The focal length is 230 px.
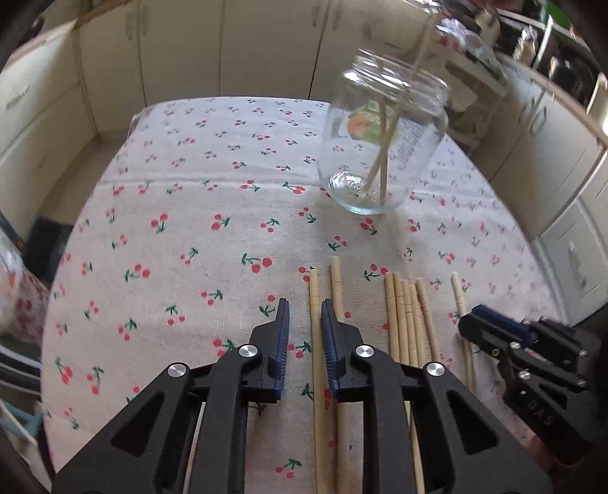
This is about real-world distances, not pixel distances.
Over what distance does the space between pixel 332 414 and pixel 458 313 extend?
121 millimetres

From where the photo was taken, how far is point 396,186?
163 mm

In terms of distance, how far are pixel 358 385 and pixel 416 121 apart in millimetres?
139

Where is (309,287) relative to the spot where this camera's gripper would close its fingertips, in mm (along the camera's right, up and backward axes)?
(5, 10, -12)

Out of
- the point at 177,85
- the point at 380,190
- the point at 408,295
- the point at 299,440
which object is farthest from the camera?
the point at 177,85

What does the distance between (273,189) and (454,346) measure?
18.6cm

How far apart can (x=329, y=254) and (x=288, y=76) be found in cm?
89.5

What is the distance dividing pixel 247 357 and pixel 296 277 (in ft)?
0.258

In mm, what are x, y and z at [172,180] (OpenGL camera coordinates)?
(-111, 57, -173)

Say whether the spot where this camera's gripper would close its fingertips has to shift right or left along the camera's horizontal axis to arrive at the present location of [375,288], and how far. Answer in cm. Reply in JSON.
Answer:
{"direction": "right", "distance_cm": 4.9}

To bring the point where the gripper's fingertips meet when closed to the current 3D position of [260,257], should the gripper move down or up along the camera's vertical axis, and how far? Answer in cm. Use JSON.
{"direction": "up", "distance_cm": 2.8}

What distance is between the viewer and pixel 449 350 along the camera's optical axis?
12.9 centimetres

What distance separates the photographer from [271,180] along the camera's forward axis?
0.628 feet

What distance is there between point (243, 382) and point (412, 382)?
0.057 meters

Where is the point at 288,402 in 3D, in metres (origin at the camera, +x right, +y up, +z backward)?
(-0.007, -0.080, -0.101)

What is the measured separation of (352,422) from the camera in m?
0.098

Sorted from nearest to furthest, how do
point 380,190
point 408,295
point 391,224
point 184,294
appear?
point 184,294, point 408,295, point 380,190, point 391,224

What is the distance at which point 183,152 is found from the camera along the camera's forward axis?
0.642 ft

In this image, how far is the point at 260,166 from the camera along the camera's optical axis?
20.0 cm

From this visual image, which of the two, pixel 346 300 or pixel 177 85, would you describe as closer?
pixel 346 300

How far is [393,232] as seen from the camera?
18.2cm

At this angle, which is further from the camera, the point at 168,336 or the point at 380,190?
the point at 380,190

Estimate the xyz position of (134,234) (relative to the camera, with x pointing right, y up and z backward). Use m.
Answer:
(-0.122, 0.009, -0.138)

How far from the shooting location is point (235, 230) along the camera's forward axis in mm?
157

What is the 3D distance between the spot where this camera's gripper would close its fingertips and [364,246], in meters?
0.070

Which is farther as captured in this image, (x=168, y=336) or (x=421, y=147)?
(x=421, y=147)

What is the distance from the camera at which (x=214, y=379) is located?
0.191 ft
